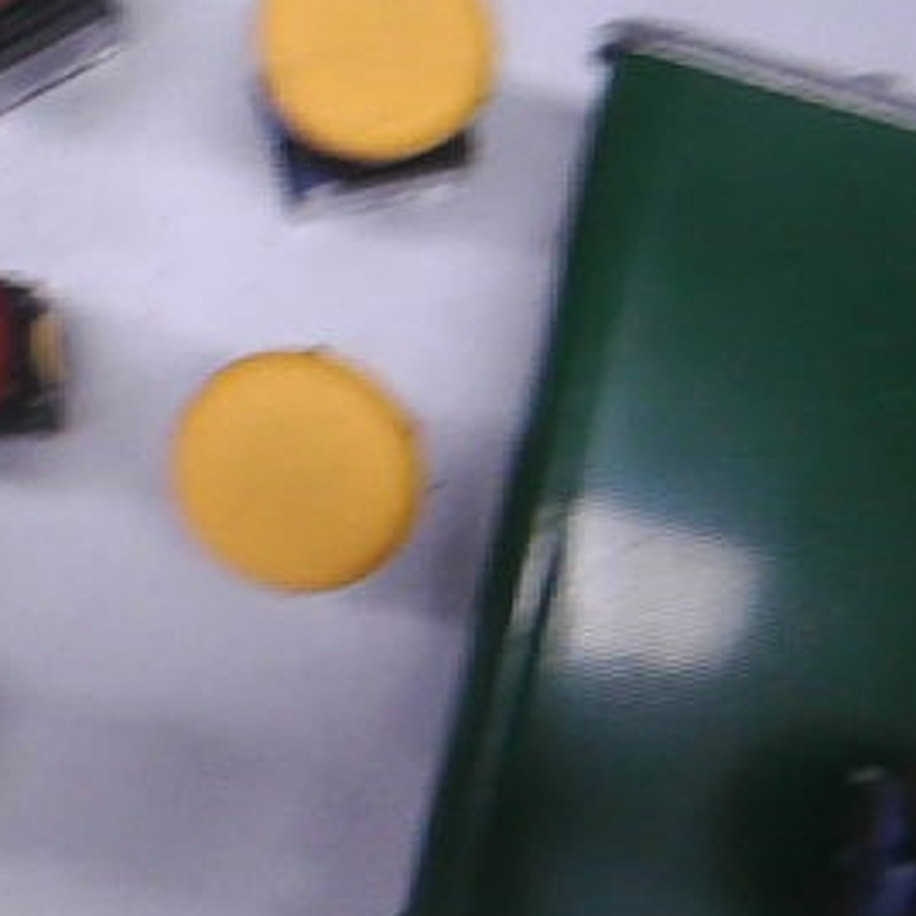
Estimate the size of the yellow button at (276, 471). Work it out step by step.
True size ≈ 3.8 cm
Edge pixels: (176, 471), (422, 471)
Size in the image = 422 - 176 = 246 px
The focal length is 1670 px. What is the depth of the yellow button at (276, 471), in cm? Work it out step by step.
Distance from the camera = focal length · true size / size in the image = 1670 · 3.8 / 246 = 25.8 cm
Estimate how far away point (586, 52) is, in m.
0.340
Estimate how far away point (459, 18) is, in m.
0.265
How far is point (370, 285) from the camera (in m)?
0.334
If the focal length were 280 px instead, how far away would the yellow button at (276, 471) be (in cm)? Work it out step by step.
Distance from the camera = focal length · true size / size in the image = 280 · 3.8 / 246 = 4.3 cm
